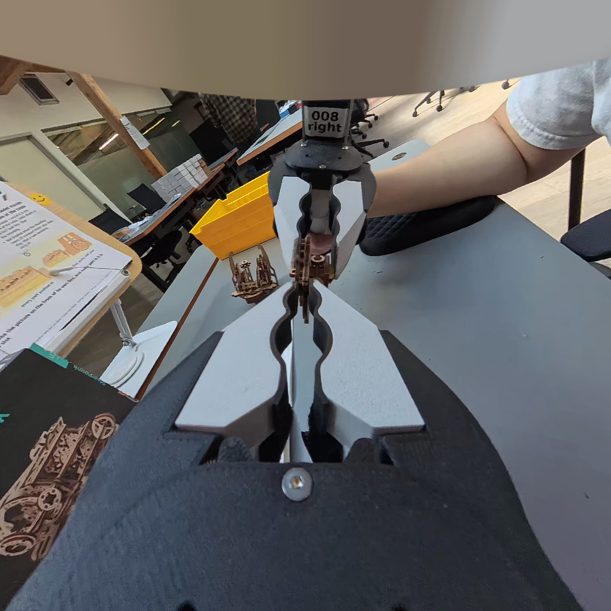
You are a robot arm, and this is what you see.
**Question:** If I'm looking through this camera, how far away is point (541, 107) (cm)? Reply in plain English.
**Answer:** In this image, the depth of point (541, 107) is roughly 26.1 cm.

**Question:** what's the real distance point (557, 496) to point (256, 199)
(Unit: cm) Reply in plain English.
**Answer:** The estimated distance from point (256, 199) to point (557, 496) is 58.6 cm.

**Question:** Does point (530, 138) appear closer to the camera than point (92, 237) in this picture? Write 1 for yes and 0 for no.
**Answer:** 1

**Question:** Please estimate how far point (530, 138) lies from point (571, 143). (Unit: cm) Reply in plain English.
**Answer:** The segment joining point (530, 138) and point (571, 143) has a length of 3.7 cm.

**Question:** For point (557, 496) and point (173, 351), whose distance to the camera is larger? Reply in plain English.
**Answer:** Checking point (557, 496) against point (173, 351), the farther from the camera turns out to be point (173, 351).

